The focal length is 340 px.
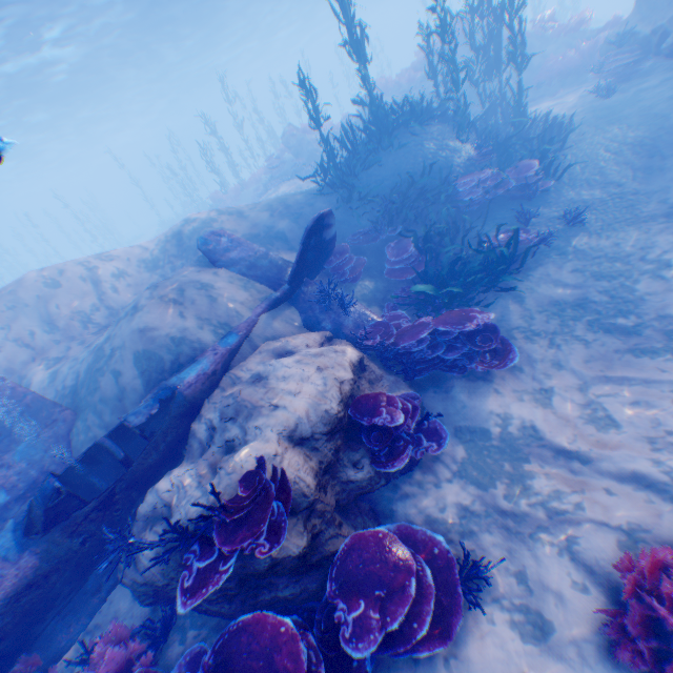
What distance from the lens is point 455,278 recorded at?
26.3 feet

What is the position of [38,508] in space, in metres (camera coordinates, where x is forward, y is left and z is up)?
(4.48, 3.97, -2.29)

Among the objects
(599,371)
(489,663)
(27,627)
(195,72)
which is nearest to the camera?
(489,663)

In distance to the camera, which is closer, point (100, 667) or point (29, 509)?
point (100, 667)

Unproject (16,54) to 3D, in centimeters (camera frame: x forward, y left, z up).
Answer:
(1911, 1818, 1603)

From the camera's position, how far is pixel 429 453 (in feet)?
18.7

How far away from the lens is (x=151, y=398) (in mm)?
5543

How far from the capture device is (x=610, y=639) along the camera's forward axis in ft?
11.4

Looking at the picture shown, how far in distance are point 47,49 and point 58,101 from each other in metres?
10.5

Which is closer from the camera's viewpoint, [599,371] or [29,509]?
[29,509]

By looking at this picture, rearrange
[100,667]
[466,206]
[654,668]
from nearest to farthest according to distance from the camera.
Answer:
1. [654,668]
2. [100,667]
3. [466,206]

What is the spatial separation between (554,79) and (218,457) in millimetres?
21436

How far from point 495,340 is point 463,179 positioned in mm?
5694

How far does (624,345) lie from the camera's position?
20.2ft

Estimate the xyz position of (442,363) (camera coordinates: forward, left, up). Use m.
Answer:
(6.54, -2.05, -0.52)

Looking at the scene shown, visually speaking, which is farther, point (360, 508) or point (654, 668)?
point (360, 508)

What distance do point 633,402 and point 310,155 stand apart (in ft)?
65.9

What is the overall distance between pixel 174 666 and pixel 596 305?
911cm

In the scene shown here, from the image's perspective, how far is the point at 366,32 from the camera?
72.4m

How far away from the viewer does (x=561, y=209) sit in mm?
8570

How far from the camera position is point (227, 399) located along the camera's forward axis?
5211mm

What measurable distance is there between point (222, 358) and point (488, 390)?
16.5 ft

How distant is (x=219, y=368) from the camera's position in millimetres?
6254
